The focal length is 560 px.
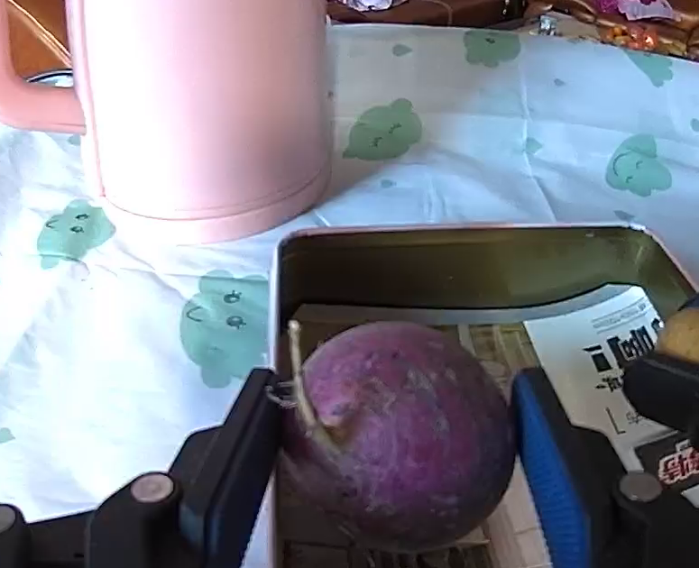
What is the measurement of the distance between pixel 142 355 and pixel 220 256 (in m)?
0.07

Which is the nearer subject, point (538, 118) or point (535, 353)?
point (535, 353)

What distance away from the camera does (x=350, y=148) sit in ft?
1.14

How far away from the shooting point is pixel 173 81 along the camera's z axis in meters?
0.22

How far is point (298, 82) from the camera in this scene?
25.5cm

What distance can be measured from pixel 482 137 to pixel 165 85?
0.695 feet

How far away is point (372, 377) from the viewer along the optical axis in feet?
0.33

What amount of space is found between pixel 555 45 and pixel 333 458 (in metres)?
0.38

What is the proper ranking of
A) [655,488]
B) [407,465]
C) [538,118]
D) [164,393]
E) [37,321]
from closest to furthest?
[655,488] → [407,465] → [164,393] → [37,321] → [538,118]

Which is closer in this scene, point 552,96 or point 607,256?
point 607,256

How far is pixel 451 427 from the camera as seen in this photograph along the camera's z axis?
0.10 metres

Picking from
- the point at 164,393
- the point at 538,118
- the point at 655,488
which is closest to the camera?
the point at 655,488

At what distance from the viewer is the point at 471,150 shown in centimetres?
34.6

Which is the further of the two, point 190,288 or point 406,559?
point 190,288

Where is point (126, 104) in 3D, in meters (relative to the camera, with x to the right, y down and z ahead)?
(-0.104, -0.080, 0.229)

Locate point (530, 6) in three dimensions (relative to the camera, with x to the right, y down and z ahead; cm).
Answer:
(111.6, -172.9, 300.1)

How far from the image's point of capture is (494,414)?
10.2 centimetres

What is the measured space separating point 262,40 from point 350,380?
0.597 ft

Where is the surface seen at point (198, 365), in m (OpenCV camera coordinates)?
(-0.057, 0.031, 0.204)

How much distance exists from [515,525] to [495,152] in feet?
0.83

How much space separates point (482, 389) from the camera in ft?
0.34

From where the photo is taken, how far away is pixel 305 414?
0.338 ft

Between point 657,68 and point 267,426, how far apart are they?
411mm
